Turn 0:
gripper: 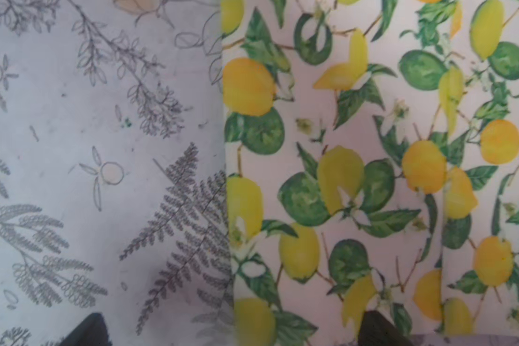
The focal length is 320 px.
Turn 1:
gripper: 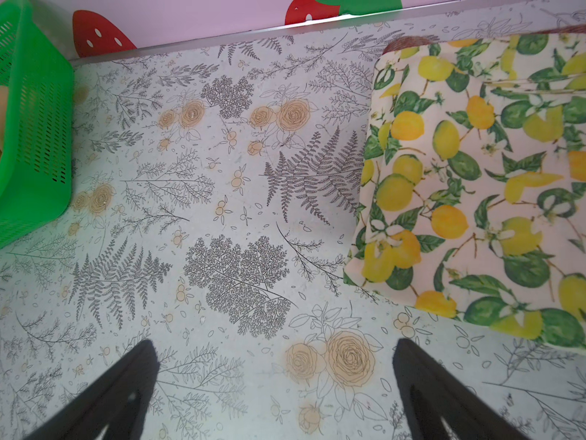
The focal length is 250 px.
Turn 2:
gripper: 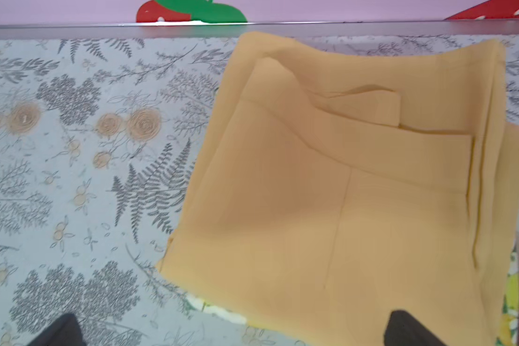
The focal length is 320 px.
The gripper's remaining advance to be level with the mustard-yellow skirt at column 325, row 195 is 5.6 in.
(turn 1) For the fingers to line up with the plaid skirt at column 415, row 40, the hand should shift 5.1 in right.
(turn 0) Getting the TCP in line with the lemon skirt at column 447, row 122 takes 4.0 in right and 1.3 in up.
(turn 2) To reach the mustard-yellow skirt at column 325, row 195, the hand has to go right.
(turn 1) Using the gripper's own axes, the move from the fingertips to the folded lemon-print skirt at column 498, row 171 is 5.9 in right, 1.5 in up and 3.7 in forward.
